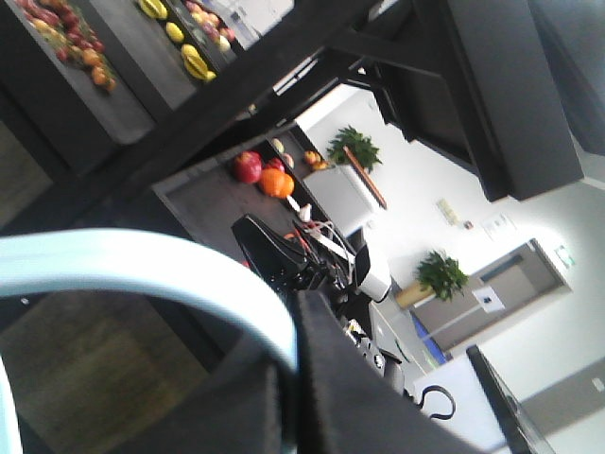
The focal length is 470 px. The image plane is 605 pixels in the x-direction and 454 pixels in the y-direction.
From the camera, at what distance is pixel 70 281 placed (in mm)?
80

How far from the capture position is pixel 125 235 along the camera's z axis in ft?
0.28

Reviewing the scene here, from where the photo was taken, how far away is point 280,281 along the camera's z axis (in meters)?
0.46

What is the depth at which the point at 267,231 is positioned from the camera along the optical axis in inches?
20.28

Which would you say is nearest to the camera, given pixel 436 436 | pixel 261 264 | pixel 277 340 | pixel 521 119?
pixel 436 436

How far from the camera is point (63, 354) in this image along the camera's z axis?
3.437 feet

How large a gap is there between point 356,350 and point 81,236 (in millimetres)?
54

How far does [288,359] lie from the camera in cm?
8.7

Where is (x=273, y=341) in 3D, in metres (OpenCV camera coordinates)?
(-0.003, 0.025, 0.085)

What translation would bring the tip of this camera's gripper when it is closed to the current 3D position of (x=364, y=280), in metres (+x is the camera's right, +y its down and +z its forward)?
(0.074, 0.047, 0.352)

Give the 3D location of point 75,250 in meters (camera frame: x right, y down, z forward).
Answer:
(-0.038, 0.008, 0.082)

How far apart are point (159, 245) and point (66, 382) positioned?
3.850 ft

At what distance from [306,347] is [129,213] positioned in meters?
0.80

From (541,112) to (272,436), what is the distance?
71.0 cm

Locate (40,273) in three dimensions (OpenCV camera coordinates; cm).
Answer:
(-4.2, 1.1, 7.8)

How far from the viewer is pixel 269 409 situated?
0.223 ft

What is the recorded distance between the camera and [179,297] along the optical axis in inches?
3.32

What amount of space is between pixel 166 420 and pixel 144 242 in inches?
1.33

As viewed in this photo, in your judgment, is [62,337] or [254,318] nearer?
[254,318]

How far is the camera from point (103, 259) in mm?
82

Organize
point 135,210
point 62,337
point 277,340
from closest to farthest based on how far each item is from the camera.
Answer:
point 277,340 < point 135,210 < point 62,337

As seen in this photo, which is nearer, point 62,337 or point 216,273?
point 216,273

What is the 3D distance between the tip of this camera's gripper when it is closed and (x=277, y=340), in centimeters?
3.5

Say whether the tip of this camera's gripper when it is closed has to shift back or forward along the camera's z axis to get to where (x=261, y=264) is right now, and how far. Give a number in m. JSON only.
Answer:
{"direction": "forward", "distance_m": 0.343}

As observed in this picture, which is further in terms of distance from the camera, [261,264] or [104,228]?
[104,228]

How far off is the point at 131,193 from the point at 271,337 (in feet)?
2.57

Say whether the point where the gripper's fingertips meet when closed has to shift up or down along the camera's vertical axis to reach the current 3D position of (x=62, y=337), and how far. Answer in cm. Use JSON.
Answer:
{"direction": "down", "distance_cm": 26.1}
